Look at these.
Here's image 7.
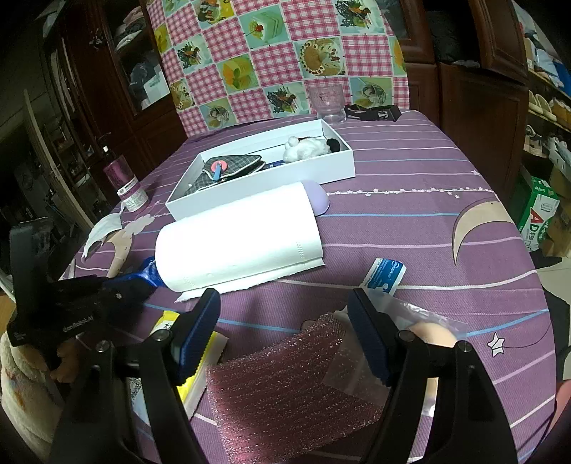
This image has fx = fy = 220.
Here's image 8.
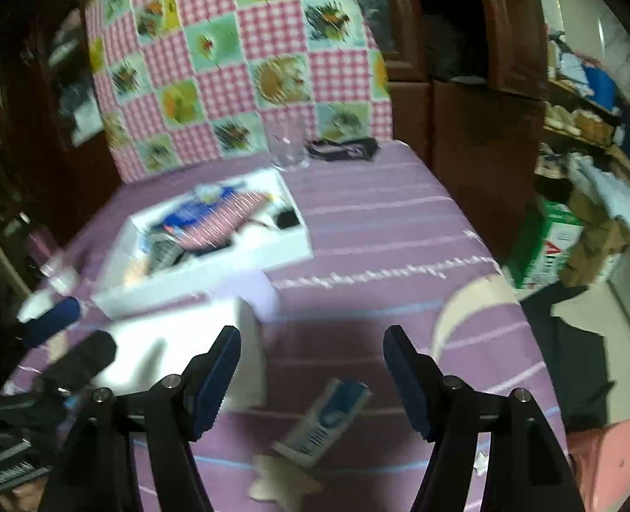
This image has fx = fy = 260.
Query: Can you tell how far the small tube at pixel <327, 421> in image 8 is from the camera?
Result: 0.15 metres.
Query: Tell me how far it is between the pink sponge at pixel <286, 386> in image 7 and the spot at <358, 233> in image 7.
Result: 0.15 metres.
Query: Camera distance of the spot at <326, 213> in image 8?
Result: 0.34 metres.
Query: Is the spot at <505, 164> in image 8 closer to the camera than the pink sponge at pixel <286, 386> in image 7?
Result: No.
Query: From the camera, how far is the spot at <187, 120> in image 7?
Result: 0.67 metres.
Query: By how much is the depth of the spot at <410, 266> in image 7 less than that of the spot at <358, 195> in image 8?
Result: 0.21 metres.
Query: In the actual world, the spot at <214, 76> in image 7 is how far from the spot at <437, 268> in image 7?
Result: 0.73 metres.
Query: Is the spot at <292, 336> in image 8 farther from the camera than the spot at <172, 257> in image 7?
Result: Yes.
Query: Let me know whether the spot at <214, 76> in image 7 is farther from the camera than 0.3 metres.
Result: Yes.
